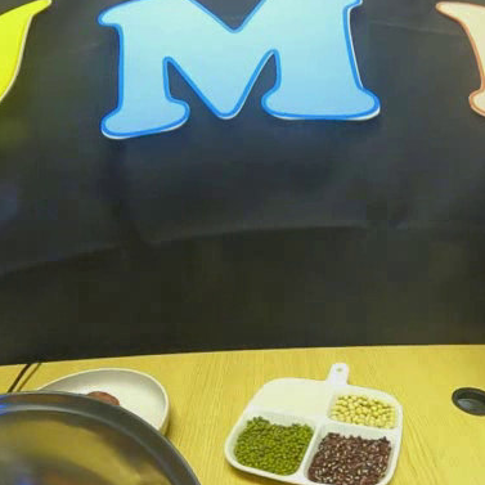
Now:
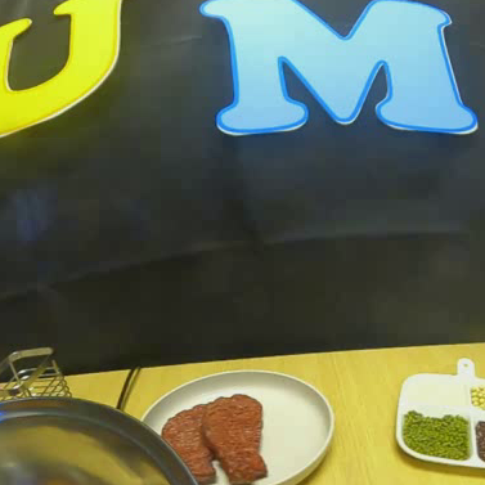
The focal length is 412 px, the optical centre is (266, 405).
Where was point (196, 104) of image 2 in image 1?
[89, 111]
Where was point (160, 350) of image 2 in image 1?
[58, 346]
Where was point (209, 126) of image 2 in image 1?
[97, 132]
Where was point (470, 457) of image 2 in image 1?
[296, 472]
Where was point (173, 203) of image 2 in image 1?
[63, 207]
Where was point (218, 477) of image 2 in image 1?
hidden
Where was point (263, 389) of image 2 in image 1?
[122, 387]
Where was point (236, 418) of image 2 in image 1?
hidden
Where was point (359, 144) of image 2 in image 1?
[247, 139]
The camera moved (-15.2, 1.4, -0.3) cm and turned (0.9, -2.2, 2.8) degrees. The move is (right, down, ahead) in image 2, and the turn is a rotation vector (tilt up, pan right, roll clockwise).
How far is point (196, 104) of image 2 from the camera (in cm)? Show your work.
Same point in image 1: (89, 111)
Lens distortion: too large to triangulate
Estimated depth ≈ 38.5 cm
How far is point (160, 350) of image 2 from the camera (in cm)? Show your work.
Same point in image 1: (58, 346)
Lens distortion: too large to triangulate
Estimated depth ≈ 61.2 cm
